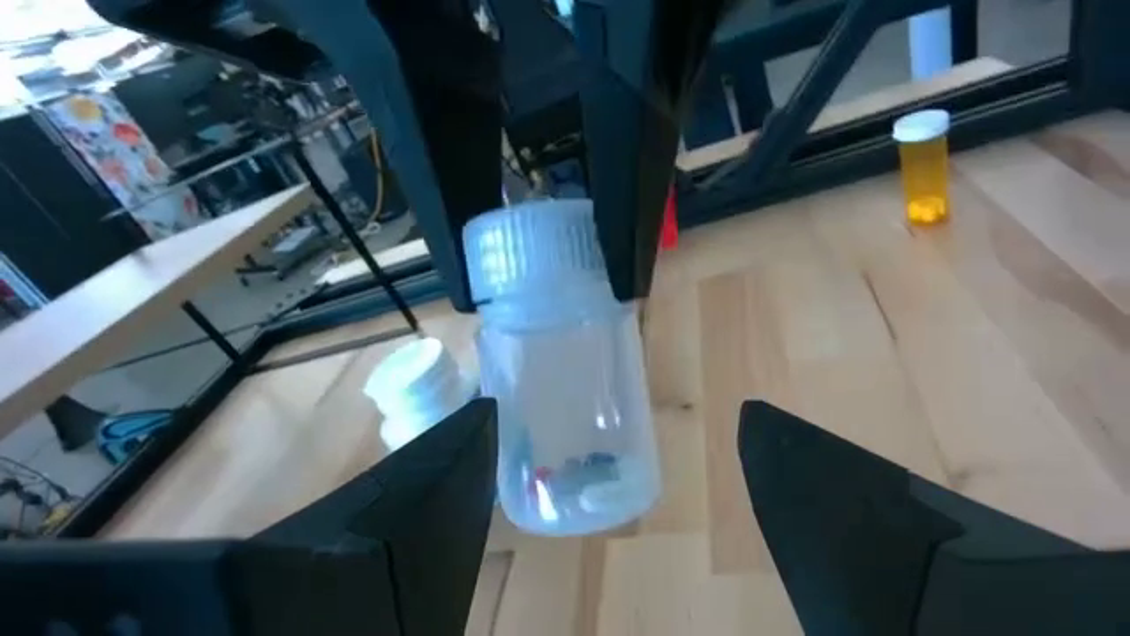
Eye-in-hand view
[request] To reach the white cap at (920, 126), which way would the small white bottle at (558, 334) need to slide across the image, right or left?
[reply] right
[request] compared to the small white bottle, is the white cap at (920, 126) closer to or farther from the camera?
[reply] farther
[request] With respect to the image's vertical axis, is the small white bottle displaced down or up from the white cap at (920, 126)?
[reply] down
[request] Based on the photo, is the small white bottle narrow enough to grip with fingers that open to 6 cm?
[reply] yes
